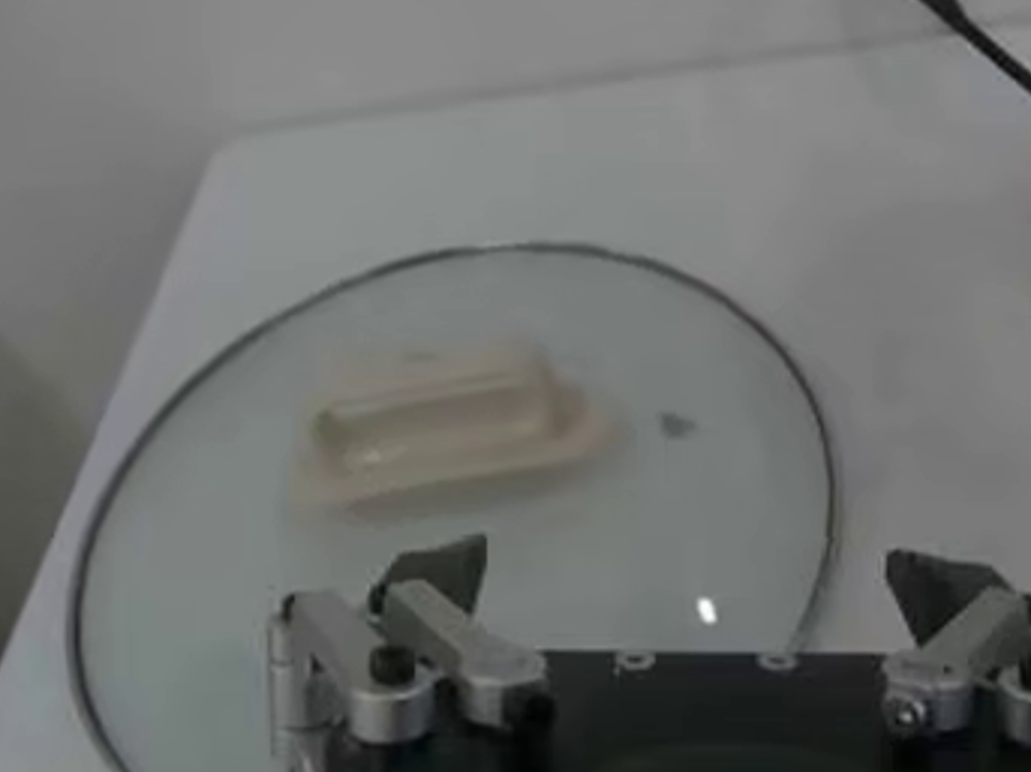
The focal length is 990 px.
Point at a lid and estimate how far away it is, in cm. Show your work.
Position in the image: (662, 539)
Edges: (76, 684), (792, 364)
Apparent size = √((792 − 76)² + (684 − 364)²) = 784 px
Actual size ≈ 27.9 cm
Depth = focal length × actual size ÷ apparent size = 990 × 27.9 ÷ 784 = 35.2 cm
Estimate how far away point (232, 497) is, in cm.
37.5
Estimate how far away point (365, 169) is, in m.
0.539
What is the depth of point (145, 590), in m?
0.348
